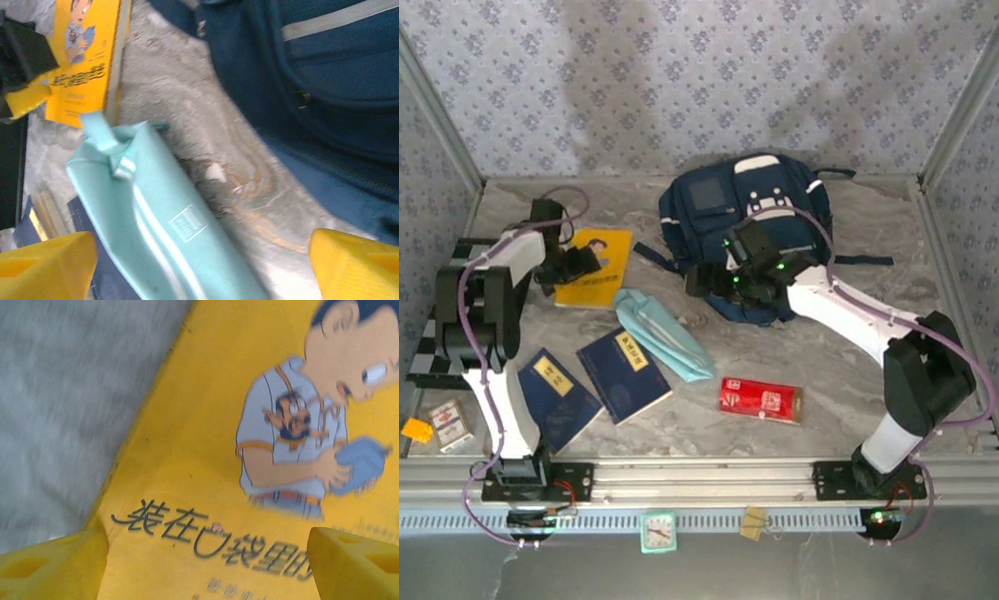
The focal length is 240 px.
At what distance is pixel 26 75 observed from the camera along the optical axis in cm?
23.4

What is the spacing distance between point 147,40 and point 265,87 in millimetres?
169

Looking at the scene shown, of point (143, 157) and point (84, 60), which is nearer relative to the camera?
point (143, 157)

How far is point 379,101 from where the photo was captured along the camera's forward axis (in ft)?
0.40

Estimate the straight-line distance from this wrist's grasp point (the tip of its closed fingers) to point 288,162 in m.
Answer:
0.09

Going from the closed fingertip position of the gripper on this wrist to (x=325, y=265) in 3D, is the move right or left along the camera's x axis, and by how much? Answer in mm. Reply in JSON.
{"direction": "right", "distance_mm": 42}

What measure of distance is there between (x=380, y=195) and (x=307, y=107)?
0.07 metres

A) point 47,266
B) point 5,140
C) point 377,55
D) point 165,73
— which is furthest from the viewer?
point 5,140

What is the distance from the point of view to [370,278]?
0.06m

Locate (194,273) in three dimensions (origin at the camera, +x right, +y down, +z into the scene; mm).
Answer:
(-5, 102, 199)

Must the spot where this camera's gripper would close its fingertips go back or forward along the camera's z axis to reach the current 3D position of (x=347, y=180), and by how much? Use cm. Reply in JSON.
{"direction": "forward", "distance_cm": 3.2}

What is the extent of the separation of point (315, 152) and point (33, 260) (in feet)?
0.46

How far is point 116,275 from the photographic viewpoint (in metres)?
0.29

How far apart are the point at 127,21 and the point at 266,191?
0.825 ft

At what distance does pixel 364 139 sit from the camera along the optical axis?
0.453 ft

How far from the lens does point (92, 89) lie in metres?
0.29

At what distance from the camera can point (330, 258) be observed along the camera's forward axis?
8.0cm

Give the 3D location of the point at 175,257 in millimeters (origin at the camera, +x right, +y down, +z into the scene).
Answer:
(-22, 92, 208)

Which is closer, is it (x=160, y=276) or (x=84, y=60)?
(x=160, y=276)

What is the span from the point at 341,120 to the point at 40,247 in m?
0.16

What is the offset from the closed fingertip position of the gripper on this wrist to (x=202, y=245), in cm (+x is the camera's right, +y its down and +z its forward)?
(0.0, 4.2, 10.5)

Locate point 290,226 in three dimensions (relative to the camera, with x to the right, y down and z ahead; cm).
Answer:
(7.4, 6.3, 20.1)

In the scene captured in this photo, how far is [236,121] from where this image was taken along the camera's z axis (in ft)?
0.73

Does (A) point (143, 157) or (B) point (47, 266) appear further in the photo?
(A) point (143, 157)

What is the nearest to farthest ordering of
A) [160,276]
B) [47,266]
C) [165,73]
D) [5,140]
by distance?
[47,266] → [160,276] → [165,73] → [5,140]

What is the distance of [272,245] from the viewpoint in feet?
0.68

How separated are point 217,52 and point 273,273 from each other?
0.616 feet
